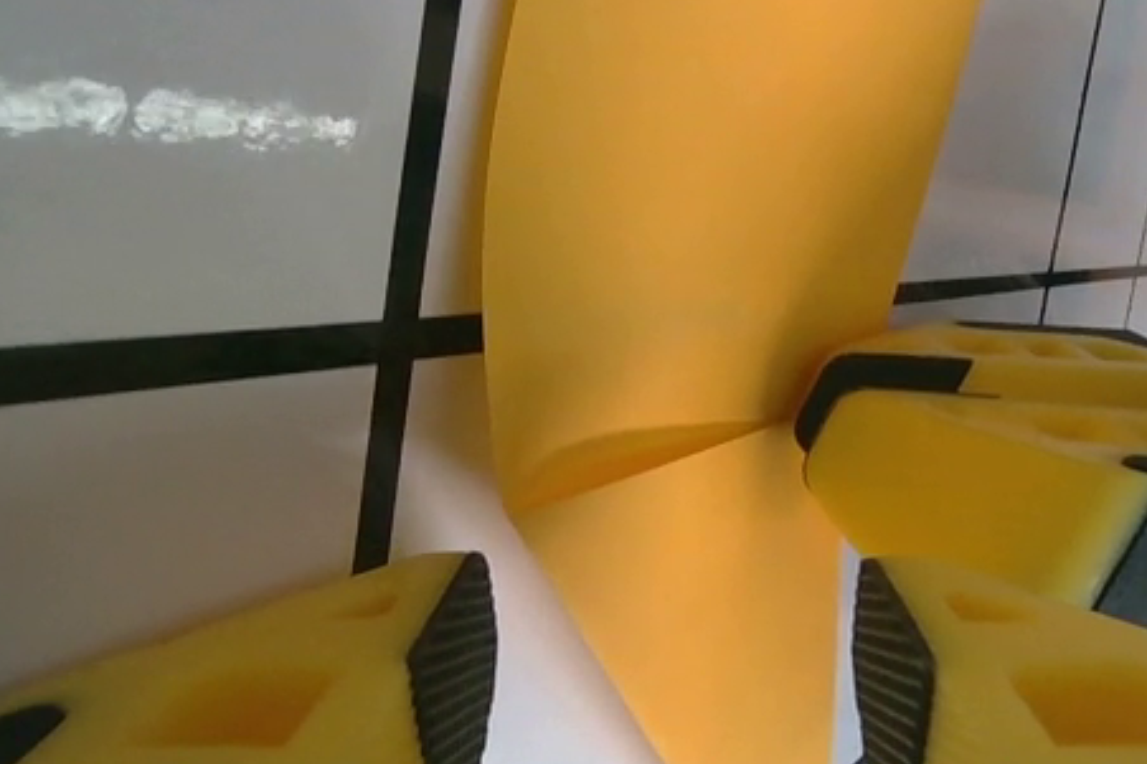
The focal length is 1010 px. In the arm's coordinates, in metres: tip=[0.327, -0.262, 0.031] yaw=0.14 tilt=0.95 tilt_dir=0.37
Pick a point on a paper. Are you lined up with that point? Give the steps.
Paper: pixel (742, 54)
Spot straight below the gripper: (513, 527)
Gap right in the image ≈ 0.039 m
Gap up in the image ≈ 0.046 m
Image right, in the arm's axes = (cos(yaw), sin(yaw)) = (cos(0.14), sin(0.14)) = (0.990, 0.140)
Image up, in the arm's axes = (-sin(yaw), cos(yaw)) = (-0.140, 0.990)
Move = gap right · image right + gap up · image up = 0.039 · (0.990, 0.140) + 0.046 · (-0.140, 0.990) = (0.032, 0.051) m
Target = tip + move = (0.327, -0.262) + (0.032, 0.051) = (0.359, -0.211) m
Length of the move = √(0.032² + 0.051²) = 0.060 m
Lined up (within 0.02 m)? 0.060 ≥ 0.02, so no
